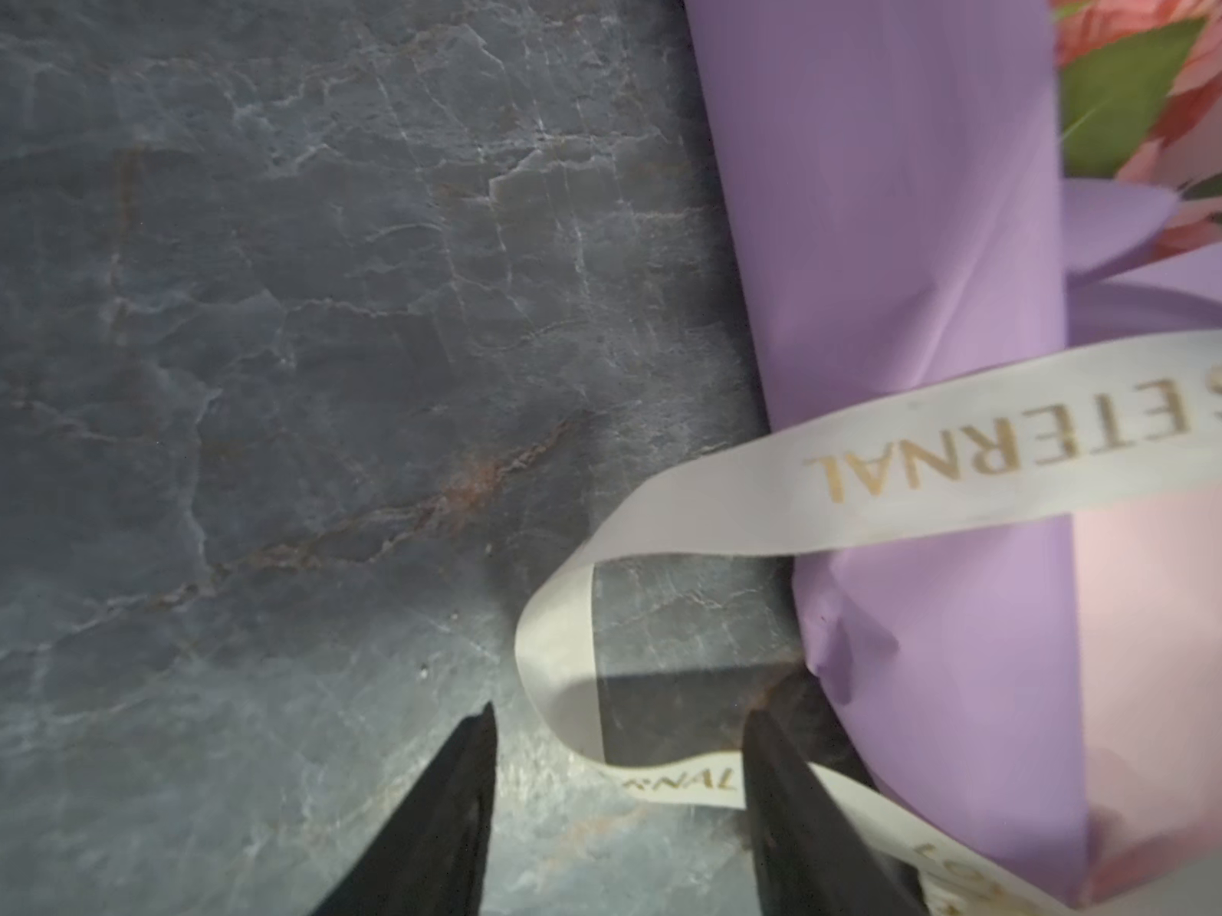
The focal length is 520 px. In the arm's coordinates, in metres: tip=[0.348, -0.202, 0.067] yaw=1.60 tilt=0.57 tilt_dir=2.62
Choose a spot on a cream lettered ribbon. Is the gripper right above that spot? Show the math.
Cream lettered ribbon: pixel (1121, 419)
Spot straight below the gripper: (543, 653)
Error right in the image ≈ 0.084 m
Error up in the image ≈ 0.056 m
Image right, in the arm's axes = (cos(yaw), sin(yaw)) = (cos(1.60), sin(1.60)) = (-0.029, 1.000)
Image up, in the arm's axes = (-sin(yaw), cos(yaw)) = (-1.000, -0.029)
Move = error right * image right + error up * image up = 0.084 * (-0.029, 1.000) + 0.056 * (-1.000, -0.029) = (-0.058, 0.082) m
New position = tip + move = (0.348, -0.202) + (-0.058, 0.082) = (0.290, -0.120) m
Distance to move = sqrt((-0.058)^2 + 0.082^2) = 0.100 m
Lined up (within 0.02 m)? 0.100 >= 0.02, so no
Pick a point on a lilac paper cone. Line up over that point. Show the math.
Lilac paper cone: pixel (882, 106)
Spot straight below the gripper: (543, 653)
Error right in the image ≈ 0.049 m
Error up in the image ≈ 0.110 m
Image right, in the arm's axes = (cos(yaw), sin(yaw)) = (cos(1.60), sin(1.60)) = (-0.029, 1.000)
Image up, in the arm's axes = (-sin(yaw), cos(yaw)) = (-1.000, -0.029)
Move = error right * image right + error up * image up = 0.049 * (-0.029, 1.000) + 0.110 * (-1.000, -0.029) = (-0.111, 0.046) m
New position = tip + move = (0.348, -0.202) + (-0.111, 0.046) = (0.237, -0.156) m
Distance to move = sqrt((-0.111)^2 + 0.046^2) = 0.120 m
Lined up before moving (within 0.02 m)? 0.120 >= 0.02, so no
